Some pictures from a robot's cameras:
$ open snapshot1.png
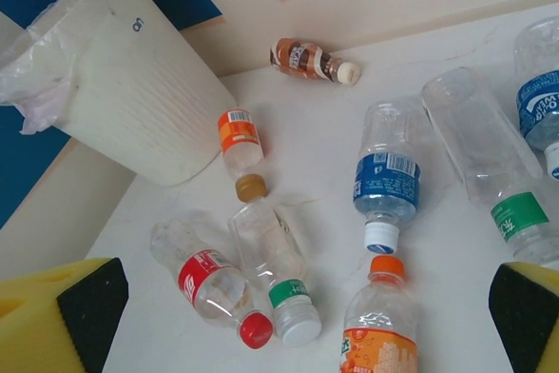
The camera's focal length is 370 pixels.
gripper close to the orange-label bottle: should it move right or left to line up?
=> right
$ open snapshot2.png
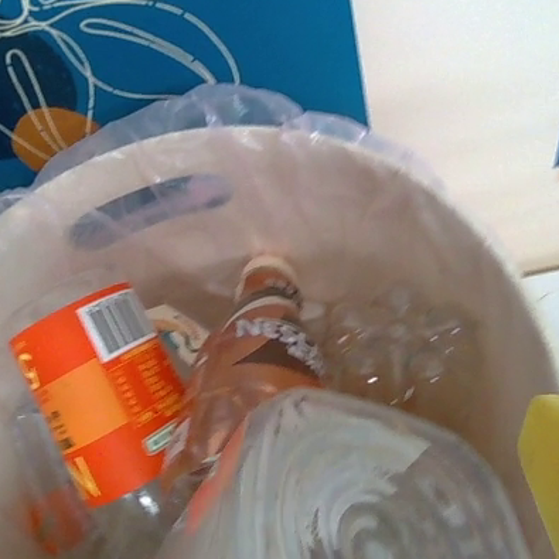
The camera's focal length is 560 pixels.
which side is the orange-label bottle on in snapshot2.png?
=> left
